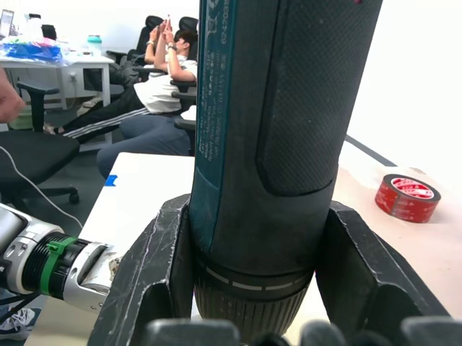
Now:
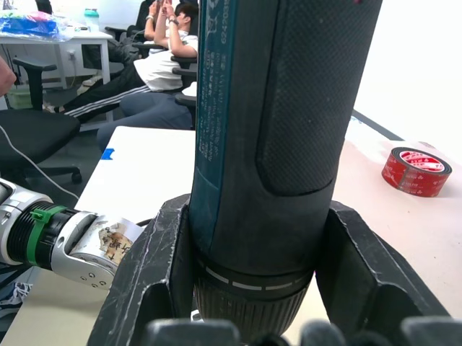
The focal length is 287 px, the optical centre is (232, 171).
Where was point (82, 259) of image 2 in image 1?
[93, 290]
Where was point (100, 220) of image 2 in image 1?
[110, 251]
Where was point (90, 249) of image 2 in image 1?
[101, 279]
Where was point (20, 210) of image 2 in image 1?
[36, 242]
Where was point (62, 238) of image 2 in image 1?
[75, 269]
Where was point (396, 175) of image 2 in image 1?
[388, 201]
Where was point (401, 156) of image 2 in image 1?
[393, 183]
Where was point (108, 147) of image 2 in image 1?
[111, 173]
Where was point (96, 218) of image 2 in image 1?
[105, 248]
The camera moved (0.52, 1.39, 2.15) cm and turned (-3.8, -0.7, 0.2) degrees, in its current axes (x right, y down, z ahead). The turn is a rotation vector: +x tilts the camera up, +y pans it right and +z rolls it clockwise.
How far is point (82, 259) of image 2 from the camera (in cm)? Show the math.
In image 1: (93, 290)
Lens distortion: small
With the camera's turn undone = (93, 290) rotated by (3.8, 0.7, -0.2) degrees = (101, 268)
Parallax in x = 101 − 82 = 19 px
Pixels from centre = 101 − 232 = -131 px
Depth = (focal length × move right − pixels from centre × move ahead) / parallax = (287 × 0.52 − (-131) × 2.15) / 19 = (149.24 − (-281.65)) / 19 = 430.89 / 19 = 22.7 cm
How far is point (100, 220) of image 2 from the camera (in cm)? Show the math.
In image 1: (110, 251)
Lens distortion: small
With the camera's turn undone = (110, 251) rotated by (3.8, 0.7, -0.2) degrees = (116, 231)
Parallax in x = 116 − 100 = 16 px
Pixels from centre = 116 − 232 = -116 px
Depth = (focal length × move right − pixels from centre × move ahead) / parallax = (287 × 0.52 − (-116) × 2.15) / 16 = (149.24 − (-249.4)) / 16 = 398.64 / 16 = 24.9 cm
